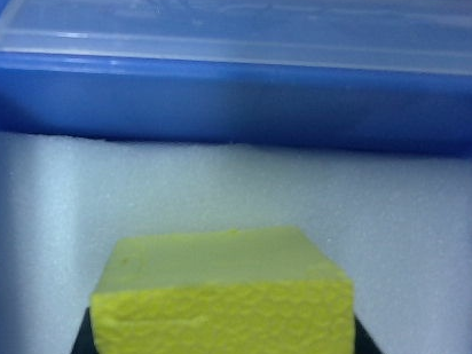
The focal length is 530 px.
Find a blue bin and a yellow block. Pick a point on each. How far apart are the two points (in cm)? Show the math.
Blue bin: at (86, 57), depth ~ 14.3 cm
Yellow block: at (226, 323), depth ~ 11.8 cm
Offset across the image ~ 7.2 cm
Depth offset = 14.3 - 11.8 = 2.5 cm
Straight-line distance = sqrt(offset across the image**2 + depth offset**2) = sqrt(7.2**2 + 2.5**2) = 7.6 cm
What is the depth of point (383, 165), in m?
0.181
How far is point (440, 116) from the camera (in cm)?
16.1
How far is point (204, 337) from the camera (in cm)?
11.8
